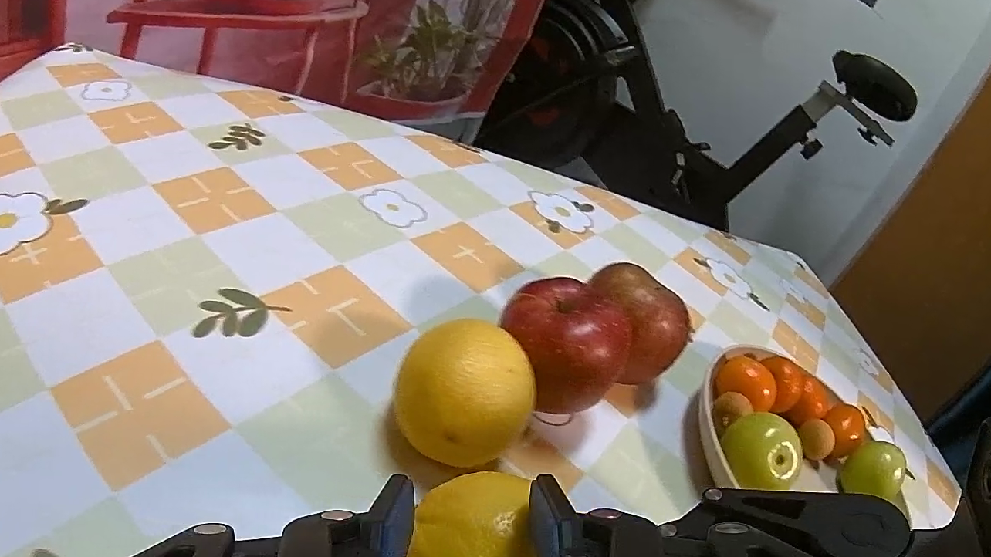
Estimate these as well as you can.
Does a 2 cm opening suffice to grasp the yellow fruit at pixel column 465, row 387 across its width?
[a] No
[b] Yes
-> [a]
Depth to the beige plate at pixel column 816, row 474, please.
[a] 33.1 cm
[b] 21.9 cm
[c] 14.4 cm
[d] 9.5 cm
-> [a]
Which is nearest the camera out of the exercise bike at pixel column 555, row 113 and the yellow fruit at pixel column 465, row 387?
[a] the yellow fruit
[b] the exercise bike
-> [a]
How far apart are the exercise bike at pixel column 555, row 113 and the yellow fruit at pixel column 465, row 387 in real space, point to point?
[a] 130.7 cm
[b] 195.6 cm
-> [a]
